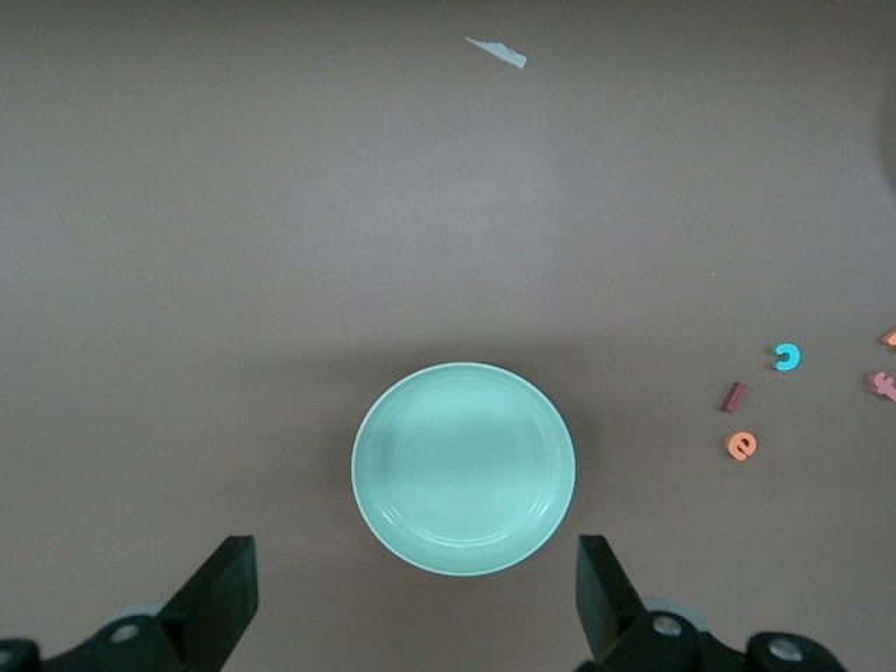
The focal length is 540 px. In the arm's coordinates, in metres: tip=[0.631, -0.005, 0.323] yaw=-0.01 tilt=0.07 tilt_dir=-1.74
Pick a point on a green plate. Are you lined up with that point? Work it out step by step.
Green plate: at (465, 461)
Spot straight below the gripper: (445, 353)
Gap right in the picture: about 0.017 m
Gap up in the picture: about -0.100 m
Picture right, in the arm's axes = (cos(yaw), sin(yaw)) = (cos(-0.01), sin(-0.01)) = (1.000, -0.010)
Picture up, in the arm's axes = (-sin(yaw), cos(yaw)) = (0.010, 1.000)
Move = gap right * picture right + gap up * picture up = 0.017 * (1.000, -0.010) + (-0.100) * (0.010, 1.000) = (0.016, -0.100) m
New position = tip + move = (0.631, -0.005) + (0.016, -0.100) = (0.647, -0.105) m
Distance to move = sqrt(0.016^2 + (-0.100)^2) = 0.101 m
Lined up (within 0.02 m)? 0.101 >= 0.02, so no
